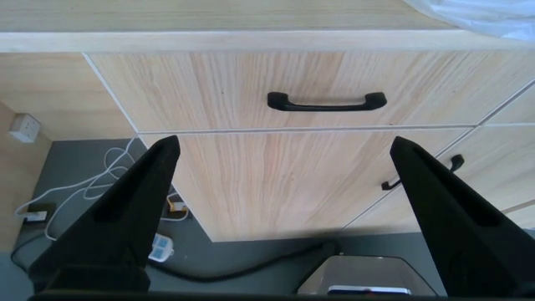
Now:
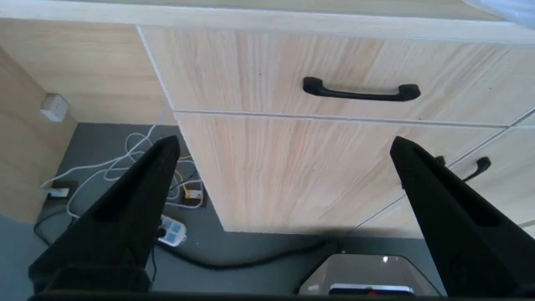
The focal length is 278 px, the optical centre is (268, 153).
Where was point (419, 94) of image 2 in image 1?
[385, 101]
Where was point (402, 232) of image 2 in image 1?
[388, 229]
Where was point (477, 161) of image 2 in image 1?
[451, 159]
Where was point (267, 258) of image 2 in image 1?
[257, 266]
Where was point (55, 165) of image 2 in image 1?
[30, 189]
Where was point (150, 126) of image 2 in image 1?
[129, 140]
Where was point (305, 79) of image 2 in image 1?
[269, 94]
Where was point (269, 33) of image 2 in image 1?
[225, 53]
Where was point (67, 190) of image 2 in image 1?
[44, 213]
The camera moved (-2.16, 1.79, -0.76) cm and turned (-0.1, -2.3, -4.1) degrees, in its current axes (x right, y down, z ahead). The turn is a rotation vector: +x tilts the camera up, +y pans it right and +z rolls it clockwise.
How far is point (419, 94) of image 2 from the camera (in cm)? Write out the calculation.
Same point in image 1: (385, 101)
Lens distortion: small
With the camera's turn undone = (385, 101) rotated by (0.1, 2.3, 4.1) degrees = (402, 109)
Shift in x = 402 − 419 = -17 px
Pixels from centre = 402 − 268 = 134 px
Depth = (focal length × move right − pixels from centre × move ahead) / shift = (278 × (-2.16) − 134 × (-0.76)) / (-17) = (-600.48 − (-101.84)) / (-17) = -498.64 / (-17) = 29.3 cm
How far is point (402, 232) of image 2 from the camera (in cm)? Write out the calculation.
Same point in image 1: (388, 229)
Lens distortion: small
With the camera's turn undone = (388, 229) rotated by (0.1, 2.3, 4.1) degrees = (396, 239)
Shift in y = 239 − 232 = 7 px, too small to triangulate
Depth by eye ≈ 89.4 cm
